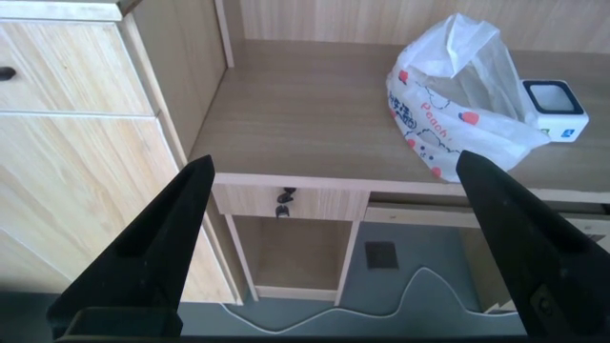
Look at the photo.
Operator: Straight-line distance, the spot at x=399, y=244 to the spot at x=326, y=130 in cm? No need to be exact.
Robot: ~74 centimeters
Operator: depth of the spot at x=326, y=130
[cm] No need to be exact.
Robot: ~57 centimeters
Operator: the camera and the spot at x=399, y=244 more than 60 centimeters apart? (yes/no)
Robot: yes
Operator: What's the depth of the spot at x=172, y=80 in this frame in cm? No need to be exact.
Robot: ~44 centimeters
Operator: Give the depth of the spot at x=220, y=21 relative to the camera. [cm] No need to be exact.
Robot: ~62 centimeters
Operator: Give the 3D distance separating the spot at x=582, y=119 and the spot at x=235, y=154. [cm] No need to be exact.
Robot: ~59 centimeters
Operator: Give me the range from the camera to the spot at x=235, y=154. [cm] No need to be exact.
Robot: ~52 centimeters
